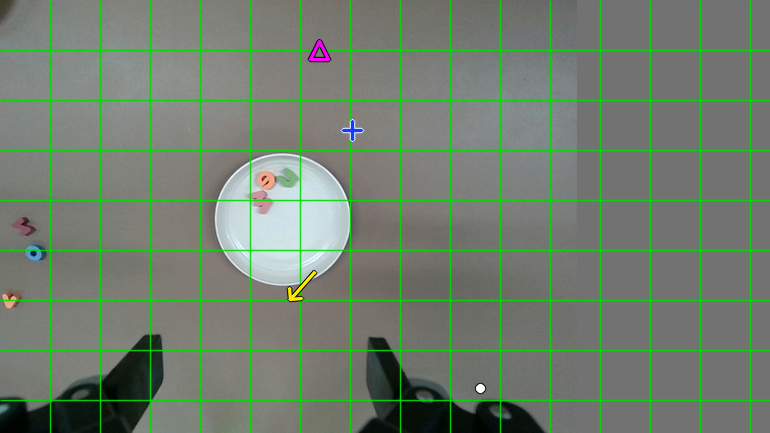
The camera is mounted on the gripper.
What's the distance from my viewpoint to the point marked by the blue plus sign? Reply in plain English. The range from the camera to the point marked by the blue plus sign is 505 mm.
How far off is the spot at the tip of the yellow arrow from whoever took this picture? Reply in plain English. Looking through the camera, the spot at the tip of the yellow arrow is about 565 mm away.
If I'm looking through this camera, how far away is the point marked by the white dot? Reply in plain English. The z-distance from the camera to the point marked by the white dot is 595 mm.
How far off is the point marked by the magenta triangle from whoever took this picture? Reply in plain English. The depth of the point marked by the magenta triangle is 481 mm.
